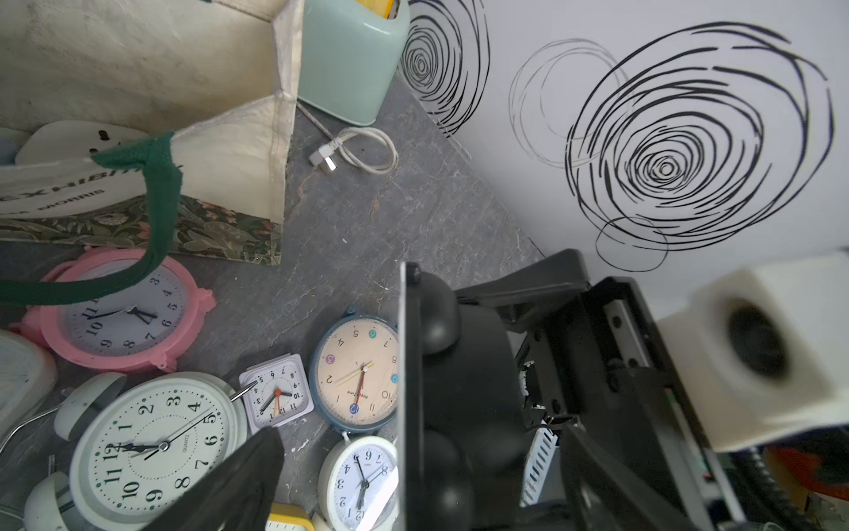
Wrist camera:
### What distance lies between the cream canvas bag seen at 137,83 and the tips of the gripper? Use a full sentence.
The distance from the fingertips to the cream canvas bag seen at 137,83 is 36.3 cm.

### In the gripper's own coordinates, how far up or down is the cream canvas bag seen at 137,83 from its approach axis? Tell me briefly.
Move 10.7 cm up.

